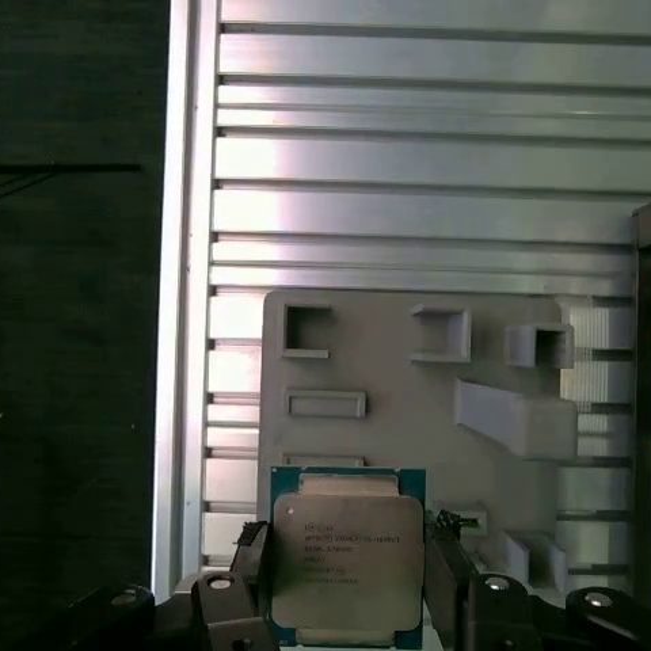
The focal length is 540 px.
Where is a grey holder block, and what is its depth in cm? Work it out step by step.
Pixel: (535, 426)
Opposite edges: (510, 450), (520, 394)
Apparent span = √((520 − 510)² + (450 − 394)²) = 57 px
Real span ≈ 2.8 cm
Distance from the camera = focal length × real span / apparent span = 540 × 2.8 / 57 = 26.5 cm
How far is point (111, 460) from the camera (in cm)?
121.4
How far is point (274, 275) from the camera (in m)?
0.40
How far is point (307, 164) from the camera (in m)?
0.40
